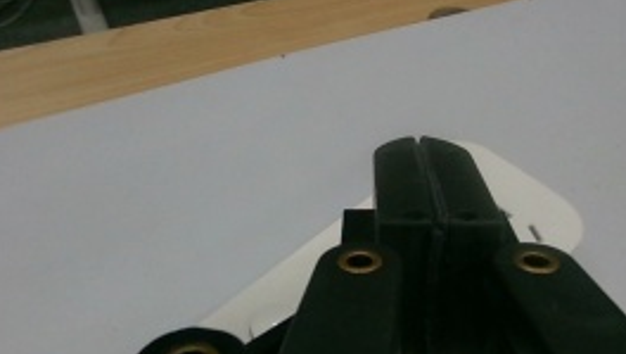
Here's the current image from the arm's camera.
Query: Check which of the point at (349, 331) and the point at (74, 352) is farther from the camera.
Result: point at (74, 352)
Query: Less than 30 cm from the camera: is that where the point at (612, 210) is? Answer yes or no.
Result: Yes.
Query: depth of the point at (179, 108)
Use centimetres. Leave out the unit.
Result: 27.1
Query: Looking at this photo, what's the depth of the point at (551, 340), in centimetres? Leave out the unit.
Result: 5.7
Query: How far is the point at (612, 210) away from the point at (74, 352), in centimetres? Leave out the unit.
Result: 23.2
